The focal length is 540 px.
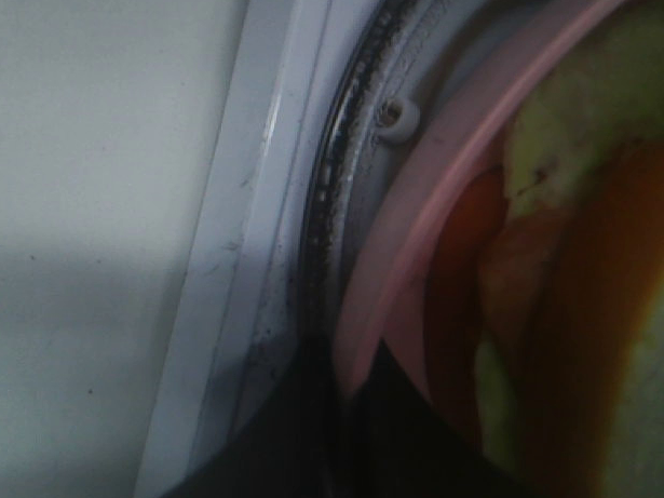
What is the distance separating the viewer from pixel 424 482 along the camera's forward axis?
0.216ft

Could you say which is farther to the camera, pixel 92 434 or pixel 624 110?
pixel 92 434

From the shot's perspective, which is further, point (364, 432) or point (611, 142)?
point (611, 142)

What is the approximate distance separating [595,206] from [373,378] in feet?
0.175

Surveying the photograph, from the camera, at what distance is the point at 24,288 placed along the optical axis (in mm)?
145

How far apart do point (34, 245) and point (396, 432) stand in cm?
11.3

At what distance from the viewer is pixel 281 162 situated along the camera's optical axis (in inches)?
4.63

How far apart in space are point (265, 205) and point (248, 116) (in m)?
0.022

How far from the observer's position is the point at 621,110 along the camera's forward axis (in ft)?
0.352

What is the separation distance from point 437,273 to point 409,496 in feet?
0.192

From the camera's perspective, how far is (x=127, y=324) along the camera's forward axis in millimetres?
159

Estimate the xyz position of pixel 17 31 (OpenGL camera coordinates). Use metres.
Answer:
(-0.079, 0.055, -0.136)

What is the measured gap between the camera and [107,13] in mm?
146

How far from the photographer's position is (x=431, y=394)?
0.123 m

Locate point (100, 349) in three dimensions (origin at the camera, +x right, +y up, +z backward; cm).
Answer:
(-6.6, -2.9, -15.7)

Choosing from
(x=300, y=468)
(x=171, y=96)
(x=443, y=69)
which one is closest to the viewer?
(x=300, y=468)

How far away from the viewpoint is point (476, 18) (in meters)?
0.136
